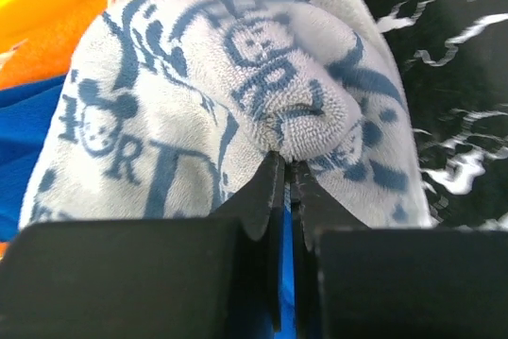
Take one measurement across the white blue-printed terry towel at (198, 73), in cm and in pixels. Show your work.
Physical span ≈ 17.3 cm
Edges: (66, 75), (398, 72)
Apparent span = √((398 - 66)² + (75 - 72)²) = 332 px
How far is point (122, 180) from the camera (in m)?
0.184
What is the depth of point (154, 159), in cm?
18.5
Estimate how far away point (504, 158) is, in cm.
27.4
